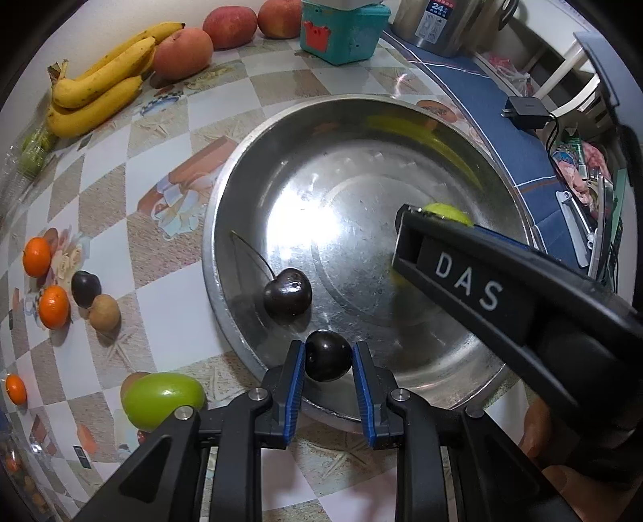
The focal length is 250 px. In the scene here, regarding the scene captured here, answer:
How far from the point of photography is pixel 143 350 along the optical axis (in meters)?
0.130

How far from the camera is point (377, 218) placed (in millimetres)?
167

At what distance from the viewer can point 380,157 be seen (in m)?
0.176

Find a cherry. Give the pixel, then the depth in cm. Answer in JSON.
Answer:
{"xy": [328, 354], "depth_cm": 11.4}

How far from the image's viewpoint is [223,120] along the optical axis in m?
0.165

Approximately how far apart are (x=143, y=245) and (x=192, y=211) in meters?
0.046

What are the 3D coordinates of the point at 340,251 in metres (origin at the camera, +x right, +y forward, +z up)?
(0.010, 0.159, 0.020)

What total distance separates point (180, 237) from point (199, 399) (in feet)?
0.349

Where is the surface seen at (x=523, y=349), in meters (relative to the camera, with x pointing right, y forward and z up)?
(0.037, 0.034, -0.013)

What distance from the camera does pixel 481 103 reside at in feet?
0.735

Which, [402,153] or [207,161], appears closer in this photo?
[207,161]

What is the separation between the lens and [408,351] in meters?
0.152

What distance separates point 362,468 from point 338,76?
0.350 m

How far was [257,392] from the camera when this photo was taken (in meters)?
0.075

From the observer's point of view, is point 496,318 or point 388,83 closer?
point 496,318

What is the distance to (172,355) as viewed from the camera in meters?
0.133

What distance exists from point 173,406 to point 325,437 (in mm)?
94

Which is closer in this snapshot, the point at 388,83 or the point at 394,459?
the point at 394,459
